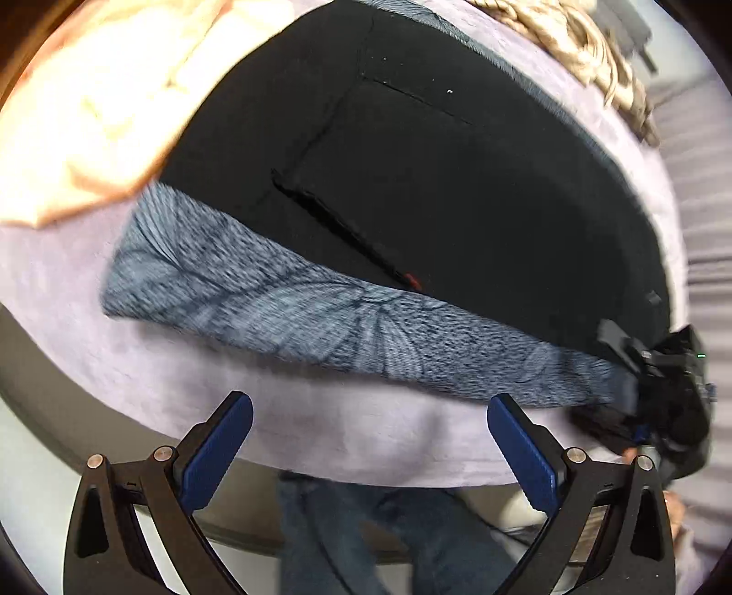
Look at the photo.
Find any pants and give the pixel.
(435, 197)
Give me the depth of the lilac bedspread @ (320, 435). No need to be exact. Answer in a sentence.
The camera sees the lilac bedspread @ (320, 435) at a depth of 126 mm.
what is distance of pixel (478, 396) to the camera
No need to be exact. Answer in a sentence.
The depth at pixel (478, 396) is 142 mm.
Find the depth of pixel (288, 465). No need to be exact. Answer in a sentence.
Pixel (288, 465) appears at a camera distance of 127 mm.
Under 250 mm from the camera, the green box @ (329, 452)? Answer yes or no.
I can't find the green box in this picture.
